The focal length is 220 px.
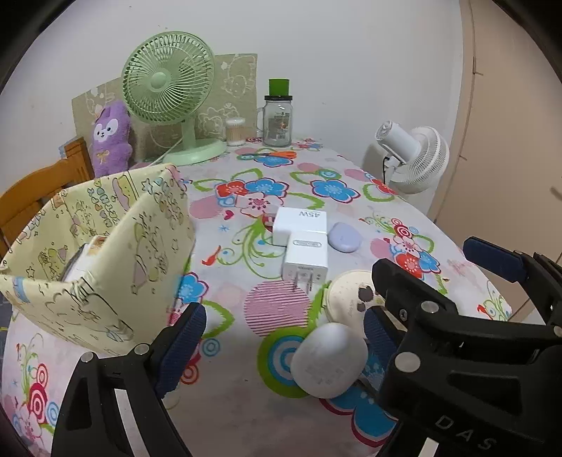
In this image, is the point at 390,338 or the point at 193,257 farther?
the point at 193,257

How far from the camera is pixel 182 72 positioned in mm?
274

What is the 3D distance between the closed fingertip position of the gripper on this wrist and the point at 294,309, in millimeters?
51

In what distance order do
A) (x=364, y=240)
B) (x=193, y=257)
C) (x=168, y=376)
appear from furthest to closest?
(x=364, y=240)
(x=193, y=257)
(x=168, y=376)

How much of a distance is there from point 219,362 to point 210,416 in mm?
43

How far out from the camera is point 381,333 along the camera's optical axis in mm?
85

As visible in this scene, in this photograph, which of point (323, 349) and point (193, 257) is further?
point (193, 257)

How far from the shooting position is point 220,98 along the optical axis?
503mm

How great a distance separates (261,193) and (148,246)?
0.727 ft

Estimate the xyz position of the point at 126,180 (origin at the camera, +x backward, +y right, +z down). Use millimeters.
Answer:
(-172, -162, -68)

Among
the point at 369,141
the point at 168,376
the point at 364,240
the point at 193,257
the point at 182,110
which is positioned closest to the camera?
the point at 168,376

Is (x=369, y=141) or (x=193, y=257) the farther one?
(x=369, y=141)

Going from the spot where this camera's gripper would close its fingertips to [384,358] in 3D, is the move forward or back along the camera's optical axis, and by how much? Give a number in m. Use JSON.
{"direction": "back", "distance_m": 0.052}

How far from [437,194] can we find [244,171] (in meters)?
1.183

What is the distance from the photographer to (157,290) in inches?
5.45

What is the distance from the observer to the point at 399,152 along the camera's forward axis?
61.7 cm

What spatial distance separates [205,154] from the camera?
452mm

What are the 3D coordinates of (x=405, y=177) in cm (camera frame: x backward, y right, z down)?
(-64.1, 42.5, -23.8)

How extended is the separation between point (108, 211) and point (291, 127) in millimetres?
470

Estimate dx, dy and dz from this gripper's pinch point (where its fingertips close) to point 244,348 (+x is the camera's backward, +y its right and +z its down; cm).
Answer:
(-1.7, -2.9, 4.3)

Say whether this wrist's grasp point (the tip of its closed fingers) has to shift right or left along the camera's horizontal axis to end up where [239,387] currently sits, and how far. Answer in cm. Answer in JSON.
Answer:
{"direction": "left", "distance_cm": 3.0}

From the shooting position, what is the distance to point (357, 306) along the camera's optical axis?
6.65 inches

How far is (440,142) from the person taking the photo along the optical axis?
518 mm

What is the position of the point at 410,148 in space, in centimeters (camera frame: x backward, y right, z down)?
(-59.6, 43.6, -33.3)

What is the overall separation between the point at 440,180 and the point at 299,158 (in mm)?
1036

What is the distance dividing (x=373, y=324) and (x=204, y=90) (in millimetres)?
464

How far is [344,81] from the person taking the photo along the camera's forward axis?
56.1 centimetres
